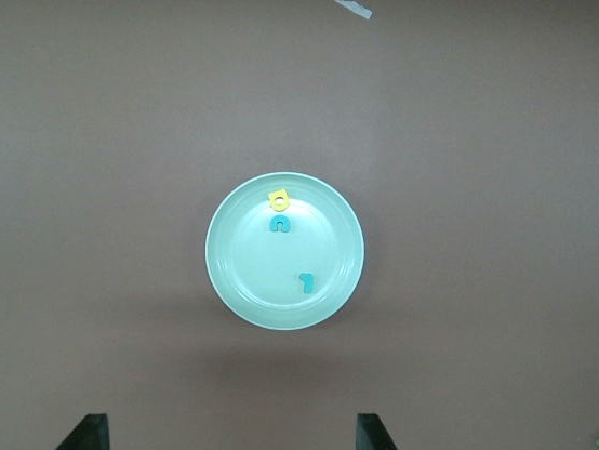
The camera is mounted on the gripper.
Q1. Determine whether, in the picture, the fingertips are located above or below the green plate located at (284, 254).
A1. below

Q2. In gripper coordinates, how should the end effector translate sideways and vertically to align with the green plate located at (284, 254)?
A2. 0.041 metres to the right, 0.041 metres up

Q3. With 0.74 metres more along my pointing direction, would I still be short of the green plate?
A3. no

